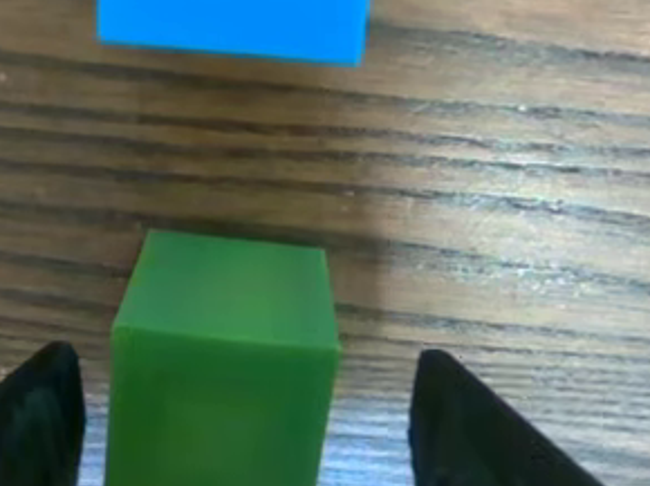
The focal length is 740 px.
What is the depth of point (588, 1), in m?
0.097
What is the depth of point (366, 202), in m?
0.106
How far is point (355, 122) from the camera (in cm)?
10.3
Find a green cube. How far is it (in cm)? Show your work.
Pixel: (227, 332)
Edge pixels: (113, 365), (329, 388)
Size in pixels = sqrt((329 - 113)^2 + (388 - 365)^2) = 217 px
Physical size: about 2.5 cm
Distance from the camera = focal length * physical size / size in pixels = 740 * 2.5 / 217 = 8.5 cm
